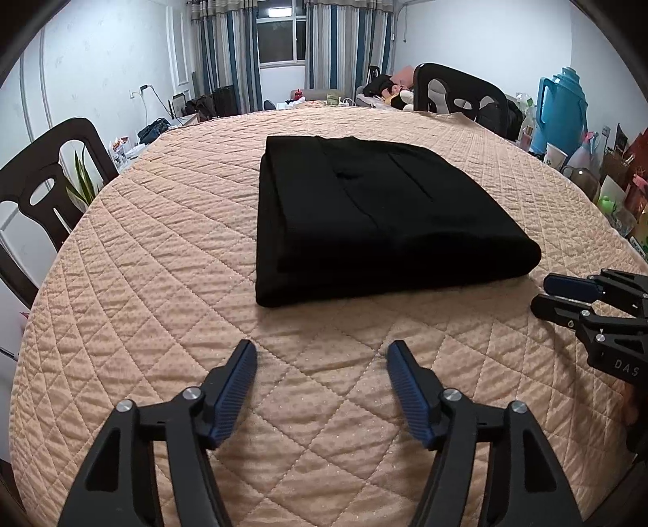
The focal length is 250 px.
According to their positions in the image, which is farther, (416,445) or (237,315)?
(237,315)

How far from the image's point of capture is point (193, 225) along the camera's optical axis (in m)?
0.194

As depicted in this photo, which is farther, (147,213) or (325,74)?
(325,74)

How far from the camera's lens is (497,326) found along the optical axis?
0.424ft

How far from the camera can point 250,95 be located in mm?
3049

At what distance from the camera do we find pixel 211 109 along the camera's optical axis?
2635 mm

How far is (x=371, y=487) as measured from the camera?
7.8cm

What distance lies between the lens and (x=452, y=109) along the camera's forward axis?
1.851ft

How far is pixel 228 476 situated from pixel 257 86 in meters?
4.339

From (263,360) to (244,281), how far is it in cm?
5.6

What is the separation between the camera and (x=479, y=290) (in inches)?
5.83

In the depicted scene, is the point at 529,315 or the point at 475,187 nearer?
the point at 529,315

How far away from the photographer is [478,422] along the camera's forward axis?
61 millimetres

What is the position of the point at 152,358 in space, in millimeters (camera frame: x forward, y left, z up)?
(115, 97, -46)

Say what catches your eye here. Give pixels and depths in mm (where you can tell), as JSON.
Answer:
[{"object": "black pants", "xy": [376, 219], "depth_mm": 141}, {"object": "blue thermos jug", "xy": [560, 110]}, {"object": "quilted peach table cover", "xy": [162, 284], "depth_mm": 151}]

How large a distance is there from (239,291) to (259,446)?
9.1 centimetres

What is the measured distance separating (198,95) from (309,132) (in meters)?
4.117

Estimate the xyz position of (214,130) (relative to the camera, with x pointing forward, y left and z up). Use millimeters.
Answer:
(416, 220, 308)
